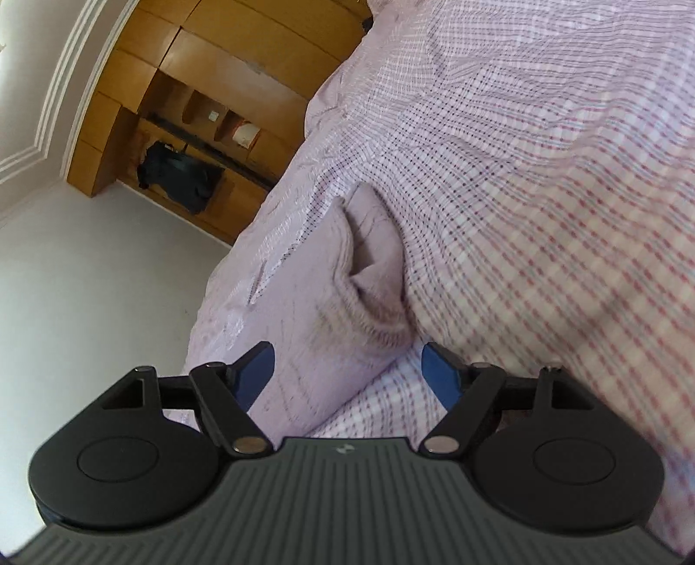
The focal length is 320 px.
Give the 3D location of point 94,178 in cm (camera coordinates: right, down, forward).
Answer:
(-293.8, -112.2, 272.0)

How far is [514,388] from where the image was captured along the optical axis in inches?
3.06

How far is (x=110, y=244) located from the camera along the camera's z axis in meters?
2.672

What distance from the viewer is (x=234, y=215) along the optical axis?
357.8 centimetres

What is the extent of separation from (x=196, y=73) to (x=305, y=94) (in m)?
1.071

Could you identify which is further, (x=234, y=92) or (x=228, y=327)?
(x=234, y=92)

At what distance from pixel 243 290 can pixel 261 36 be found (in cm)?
255.0

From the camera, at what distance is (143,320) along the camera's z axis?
95.23 inches

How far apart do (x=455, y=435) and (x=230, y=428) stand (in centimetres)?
4.9

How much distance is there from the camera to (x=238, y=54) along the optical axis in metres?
2.197

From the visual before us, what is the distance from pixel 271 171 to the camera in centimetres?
299.2

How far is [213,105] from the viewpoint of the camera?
2898mm

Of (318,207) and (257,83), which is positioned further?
(257,83)

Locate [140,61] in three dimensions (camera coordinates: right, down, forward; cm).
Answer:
(-201.2, -206.8, 210.0)

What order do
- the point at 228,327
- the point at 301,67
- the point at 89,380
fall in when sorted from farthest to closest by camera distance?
the point at 301,67 > the point at 89,380 > the point at 228,327

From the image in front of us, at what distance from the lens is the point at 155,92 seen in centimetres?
248.9

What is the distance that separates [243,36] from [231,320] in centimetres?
267.2

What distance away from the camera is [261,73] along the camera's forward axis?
2317 millimetres

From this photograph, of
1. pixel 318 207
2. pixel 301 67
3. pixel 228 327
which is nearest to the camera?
pixel 318 207

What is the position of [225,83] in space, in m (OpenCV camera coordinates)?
(-1.107, -1.716, 2.349)

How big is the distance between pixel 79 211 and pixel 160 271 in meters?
1.265

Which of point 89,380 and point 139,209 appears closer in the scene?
point 89,380

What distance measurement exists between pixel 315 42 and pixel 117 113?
2132 millimetres
